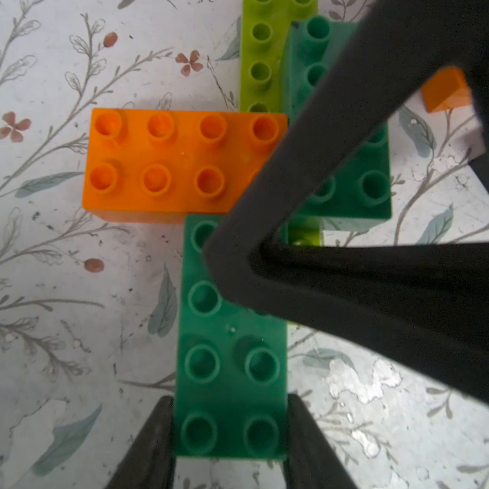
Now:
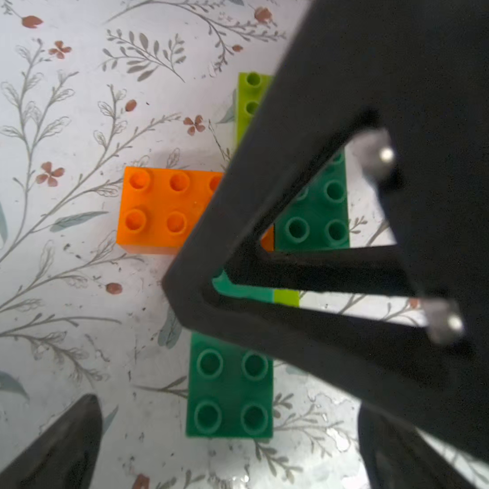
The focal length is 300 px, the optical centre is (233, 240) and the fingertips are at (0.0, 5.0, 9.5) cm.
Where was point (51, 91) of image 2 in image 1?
[12, 23]
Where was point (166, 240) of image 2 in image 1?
[144, 202]
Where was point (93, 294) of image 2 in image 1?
[69, 272]
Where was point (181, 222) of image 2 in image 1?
[163, 177]
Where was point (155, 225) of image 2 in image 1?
[129, 183]
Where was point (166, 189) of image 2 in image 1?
[143, 135]
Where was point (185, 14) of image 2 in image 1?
out of view
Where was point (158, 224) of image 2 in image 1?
[133, 181]
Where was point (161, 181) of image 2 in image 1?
[136, 126]
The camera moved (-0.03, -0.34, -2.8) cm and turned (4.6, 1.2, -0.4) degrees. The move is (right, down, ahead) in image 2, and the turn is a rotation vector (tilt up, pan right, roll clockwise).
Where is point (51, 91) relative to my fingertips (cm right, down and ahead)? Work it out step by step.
In image 1: (12, 23)
Lens distortion: small
Corrected for the turn = (12, 23) rotated by (-4.6, -1.2, 0.4) degrees = (16, 53)
Disparity in y = 53 - 91 = -38 px
Pixels from centre = 53 - 240 = -187 px
Depth = (focal length × move down - pixels from centre × move ahead) / disparity = (300 × (-0.34) - (-187) × (-2.8)) / (-38) = (-102 - 523.6) / (-38) = -625.6 / (-38) = 16.5 cm
Right of the camera ≈ -10.0 cm
Down from the camera ≈ -7.7 cm
Offset = (right, down, depth) - fingertips = (-10.0, -7.7, 16.5) - (0.0, 5.0, 9.5) = (-10.0, -12.7, 7.0) cm
If I closed now, would that point be between the fingertips? no
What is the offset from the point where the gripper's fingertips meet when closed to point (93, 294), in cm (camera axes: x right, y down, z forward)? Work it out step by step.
In image 1: (69, 272)
Lens distortion: small
Corrected for the turn = (69, 272) rotated by (-4.6, -1.2, 0.4) degrees = (58, 296)
Disparity in x = 58 - 93 = -35 px
Pixels from centre = 58 - 233 = -175 px
Depth = (focal length × move right - pixels from centre × move ahead) / disparity = (300 × (-0.03) - (-175) × (-2.8)) / (-35) = (-9 - 490) / (-35) = -499 / (-35) = 14.3 cm
Right of the camera ≈ -6.7 cm
Down from the camera ≈ 2.4 cm
Offset = (right, down, depth) - fingertips = (-6.7, 2.4, 14.3) - (0.0, 5.0, 9.5) = (-6.7, -2.6, 4.8) cm
If I closed now, would that point be between the fingertips? no
